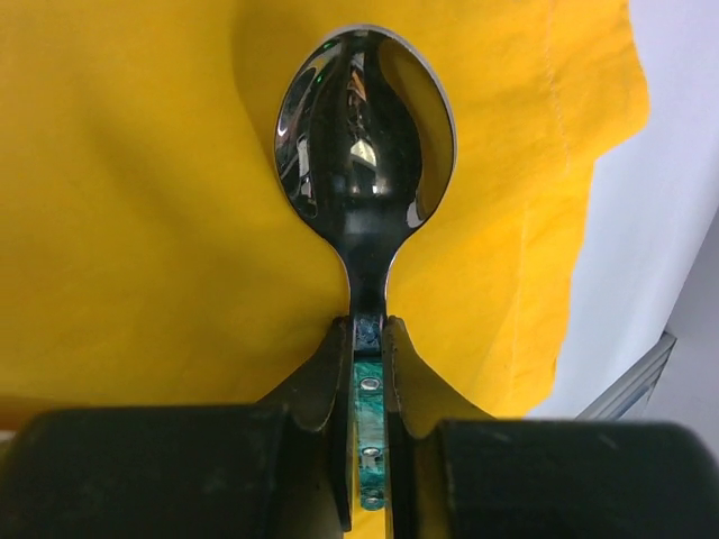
Depth estimate for the green handle at (370, 393), please. [centimeters]
around 13.3 cm
How far from the camera would you say the shiny bowl at (365, 125) is (centimeters)?
around 10.3 cm
How much greater is the camera distance to the point at (626, 193) than to the point at (244, 267) (centimeters)?
around 12.2 cm
The point at (461, 218) — depth (centimeters)?
around 14.8 cm
Between the shiny bowl at (365, 125) and the green handle at (370, 393), how far is it (centimeters)?
around 7.8 cm
In terms of depth, which comes first from the camera: the point at (556, 228) or the point at (137, 238)?
the point at (137, 238)
I want to know how far the point at (119, 57) is from the camera. [centimeters]
around 7.4 cm
